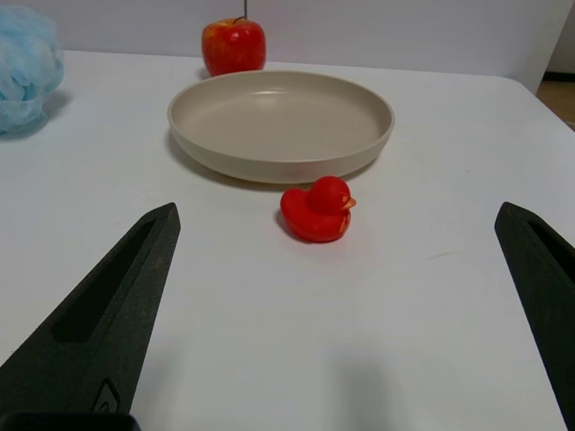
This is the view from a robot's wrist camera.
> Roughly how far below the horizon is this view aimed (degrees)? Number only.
37
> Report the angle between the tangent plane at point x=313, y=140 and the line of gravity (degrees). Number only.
89
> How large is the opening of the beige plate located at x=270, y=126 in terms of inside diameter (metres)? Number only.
0.20
